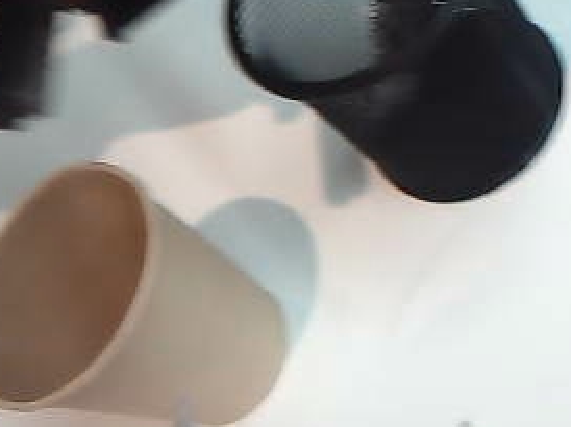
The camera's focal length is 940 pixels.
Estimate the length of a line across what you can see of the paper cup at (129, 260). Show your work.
Actual size: about 7.0 cm
Endpoints: (118, 410), (135, 180)
Apparent size = sqrt((135 - 118)^2 + (410 - 180)^2) = 231 px
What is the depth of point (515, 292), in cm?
32.4
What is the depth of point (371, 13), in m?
0.357
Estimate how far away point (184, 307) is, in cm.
29.0
